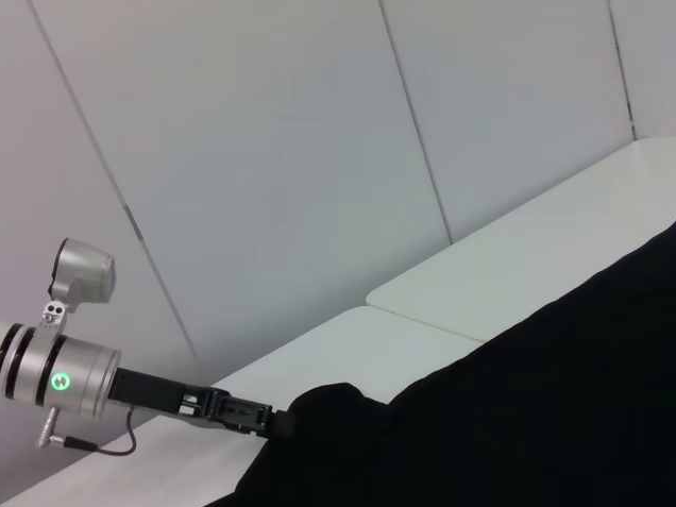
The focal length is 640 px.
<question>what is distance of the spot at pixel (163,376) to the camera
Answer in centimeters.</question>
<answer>Maybe 81.1 centimeters.</answer>
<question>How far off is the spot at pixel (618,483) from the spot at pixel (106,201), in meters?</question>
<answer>Roughly 0.588 meters in a straight line.</answer>
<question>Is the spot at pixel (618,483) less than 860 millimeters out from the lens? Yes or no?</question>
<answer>Yes</answer>
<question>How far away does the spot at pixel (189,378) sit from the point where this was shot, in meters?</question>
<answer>About 0.825 meters.</answer>
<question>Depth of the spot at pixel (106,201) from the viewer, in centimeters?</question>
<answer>Its depth is about 74.0 centimeters.</answer>
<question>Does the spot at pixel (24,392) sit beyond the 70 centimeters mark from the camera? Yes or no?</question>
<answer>No</answer>
